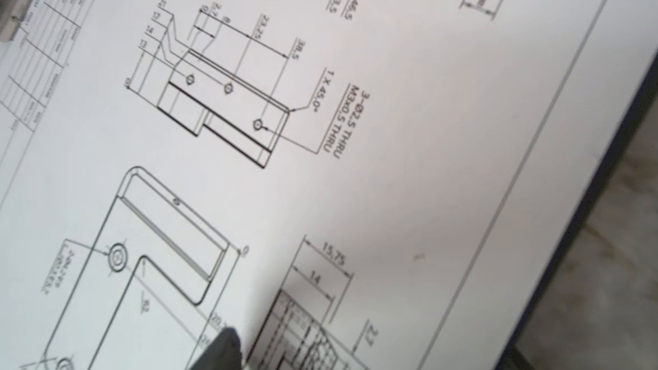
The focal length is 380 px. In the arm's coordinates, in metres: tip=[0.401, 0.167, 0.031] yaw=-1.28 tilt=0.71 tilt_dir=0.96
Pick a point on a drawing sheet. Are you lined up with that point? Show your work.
Drawing sheet: pixel (287, 123)
Spot straight below the gripper: (356, 345)
Error right in the image ≈ -0.021 m
Error up in the image ≈ 0.053 m
Image right, in the arm's axes = (cos(yaw), sin(yaw)) = (cos(-1.28), sin(-1.28)) = (0.287, -0.958)
Image up, in the arm's axes = (-sin(yaw), cos(yaw)) = (0.958, 0.287)
Move = error right × image right + error up × image up = -0.021 × (0.287, -0.958) + 0.053 × (0.958, 0.287) = (0.045, 0.035) m
Goal = tip + move = (0.401, 0.167) + (0.045, 0.035) = (0.446, 0.202) m
Distance to move = √(0.045² + 0.035²) = 0.057 m
Lined up (within 0.02 m)? 0.057 ≥ 0.02, so no
